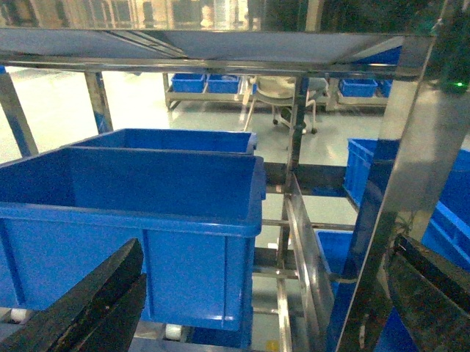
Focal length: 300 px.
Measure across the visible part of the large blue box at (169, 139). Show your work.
Physical size ≈ 47.2 cm
Opposite edges: (96, 136), (256, 143)
Size in the image = √((256 - 96)² + (143 - 136)²) = 160 px
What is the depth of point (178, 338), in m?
0.404
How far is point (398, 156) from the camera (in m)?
0.192
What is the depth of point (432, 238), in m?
0.415
